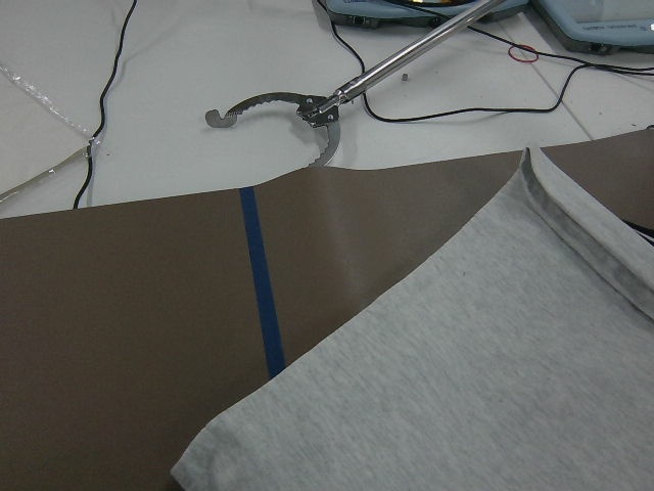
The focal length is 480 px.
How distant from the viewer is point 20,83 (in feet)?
1.858

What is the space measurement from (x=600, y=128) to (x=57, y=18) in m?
0.726

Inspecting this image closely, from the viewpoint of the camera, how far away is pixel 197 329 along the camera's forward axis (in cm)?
27.8

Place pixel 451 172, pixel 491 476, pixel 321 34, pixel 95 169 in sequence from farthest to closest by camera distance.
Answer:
pixel 321 34, pixel 95 169, pixel 451 172, pixel 491 476

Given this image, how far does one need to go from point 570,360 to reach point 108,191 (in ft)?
1.409

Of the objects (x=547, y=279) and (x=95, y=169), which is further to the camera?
(x=95, y=169)

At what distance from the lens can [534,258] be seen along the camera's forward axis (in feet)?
1.005

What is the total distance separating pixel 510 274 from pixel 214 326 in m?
0.185

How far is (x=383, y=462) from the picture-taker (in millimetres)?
235

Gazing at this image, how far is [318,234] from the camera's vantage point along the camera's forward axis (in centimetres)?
32.2

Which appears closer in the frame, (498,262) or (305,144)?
(498,262)

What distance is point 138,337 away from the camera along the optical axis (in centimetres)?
27.4

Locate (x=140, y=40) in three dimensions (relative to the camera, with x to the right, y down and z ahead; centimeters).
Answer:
(-24.9, -27.7, 63.3)

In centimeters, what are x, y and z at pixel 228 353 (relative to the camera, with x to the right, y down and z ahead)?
(-5.6, 6.0, 27.1)

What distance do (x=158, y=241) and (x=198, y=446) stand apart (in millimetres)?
140

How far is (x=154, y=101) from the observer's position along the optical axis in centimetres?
55.9

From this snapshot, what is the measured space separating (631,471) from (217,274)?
0.826 ft

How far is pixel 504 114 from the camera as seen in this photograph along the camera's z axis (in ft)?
1.895

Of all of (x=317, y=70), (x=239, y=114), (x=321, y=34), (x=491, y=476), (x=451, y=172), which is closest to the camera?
(x=491, y=476)

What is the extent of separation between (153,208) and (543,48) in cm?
59.2

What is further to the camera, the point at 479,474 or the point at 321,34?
the point at 321,34

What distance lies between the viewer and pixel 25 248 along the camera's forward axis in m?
0.307

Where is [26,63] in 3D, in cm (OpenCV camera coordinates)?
(-37.7, -23.1, 59.2)
